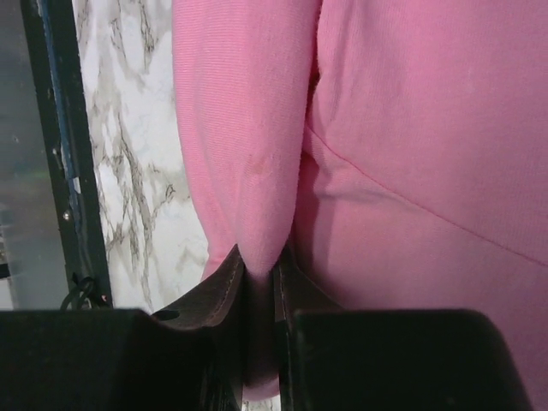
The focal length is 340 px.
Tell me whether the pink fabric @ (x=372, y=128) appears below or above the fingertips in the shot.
Above
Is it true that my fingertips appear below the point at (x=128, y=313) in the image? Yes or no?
No
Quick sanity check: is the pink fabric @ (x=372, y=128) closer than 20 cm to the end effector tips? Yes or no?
Yes
